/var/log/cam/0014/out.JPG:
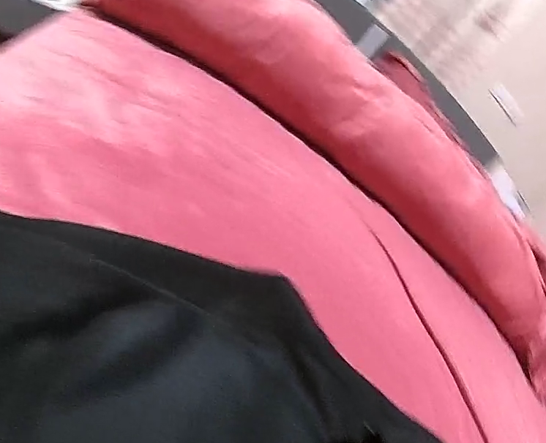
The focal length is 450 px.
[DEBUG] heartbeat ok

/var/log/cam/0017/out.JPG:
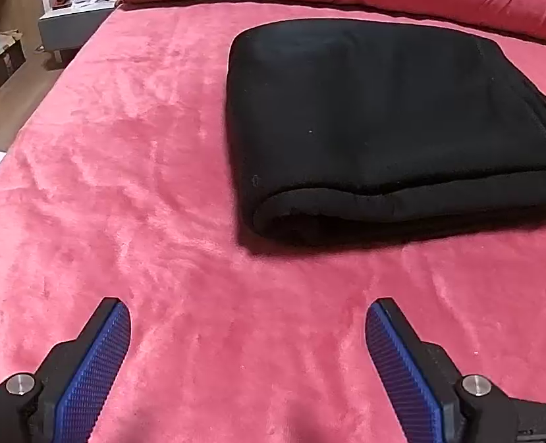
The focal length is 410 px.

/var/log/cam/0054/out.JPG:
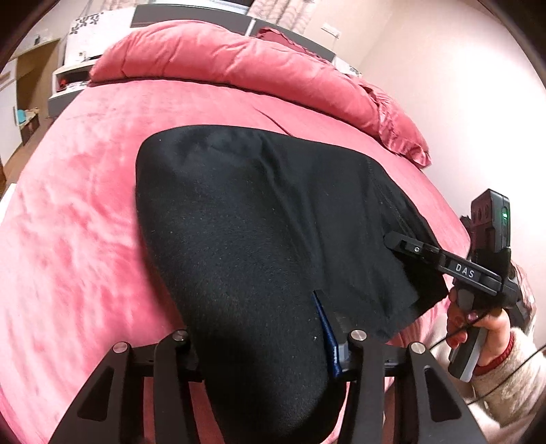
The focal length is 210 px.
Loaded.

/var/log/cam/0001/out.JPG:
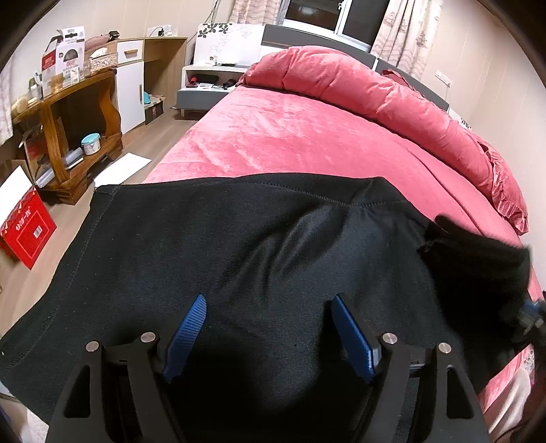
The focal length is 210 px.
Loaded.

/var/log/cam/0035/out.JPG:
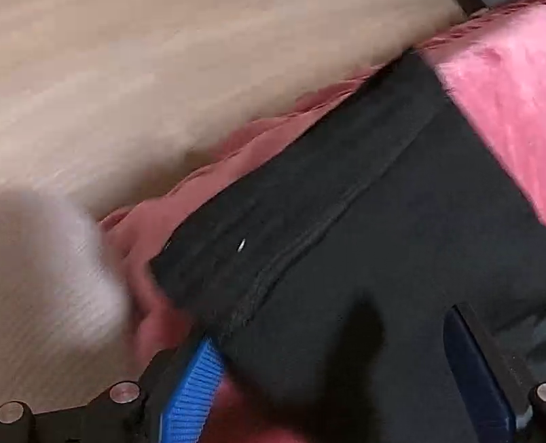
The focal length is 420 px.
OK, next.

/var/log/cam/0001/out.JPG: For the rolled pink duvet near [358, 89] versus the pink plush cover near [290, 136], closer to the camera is the pink plush cover.
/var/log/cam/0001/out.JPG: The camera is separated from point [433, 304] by 134 mm.
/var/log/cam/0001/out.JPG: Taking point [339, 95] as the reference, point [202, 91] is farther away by 659 mm.
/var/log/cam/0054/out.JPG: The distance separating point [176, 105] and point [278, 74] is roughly 374 mm.
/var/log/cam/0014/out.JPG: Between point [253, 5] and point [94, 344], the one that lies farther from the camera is point [253, 5].
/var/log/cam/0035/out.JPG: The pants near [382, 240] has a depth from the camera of 154 mm.
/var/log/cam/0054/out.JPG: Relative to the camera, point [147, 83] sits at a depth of 415 mm.
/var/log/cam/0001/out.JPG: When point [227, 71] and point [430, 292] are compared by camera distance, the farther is point [227, 71].
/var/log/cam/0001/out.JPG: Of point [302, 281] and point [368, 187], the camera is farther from point [368, 187].
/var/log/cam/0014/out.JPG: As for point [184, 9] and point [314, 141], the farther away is point [314, 141].
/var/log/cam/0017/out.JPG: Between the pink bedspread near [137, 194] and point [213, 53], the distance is 269 mm.
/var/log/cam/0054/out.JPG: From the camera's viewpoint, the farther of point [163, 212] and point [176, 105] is point [176, 105].
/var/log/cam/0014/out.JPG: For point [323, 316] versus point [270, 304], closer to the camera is point [270, 304].
